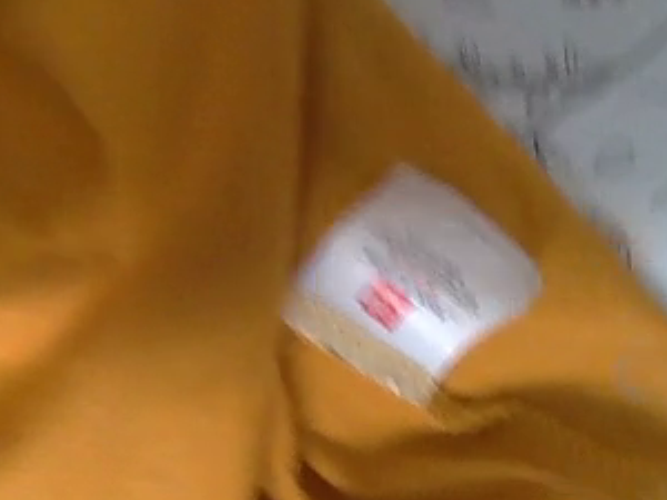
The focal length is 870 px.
**Estimate depth: the surface at (521, 83). Report lengths in metres.**
0.158

**Please report the distance between the lens and the surface at (614, 327). Report lengths in metres.**
0.159

**Estimate the distance from the camera to the surface at (419, 45). Report lengths in metres.**
0.154

**Find the distance between the surface at (387, 190) and the camera. Report lengths in metres.**
0.153

**please estimate depth for the surface at (152, 216)
Report lengths in metres.**
0.151

**From the camera, how far is the surface at (110, 54)? Report lengths in metres.**
0.149

**Estimate the camera's range to the surface at (194, 47). Report lengths in metres.**
0.149

**need distance the surface at (194, 47) to the surface at (387, 190)
Report lengths in metres.**
0.042

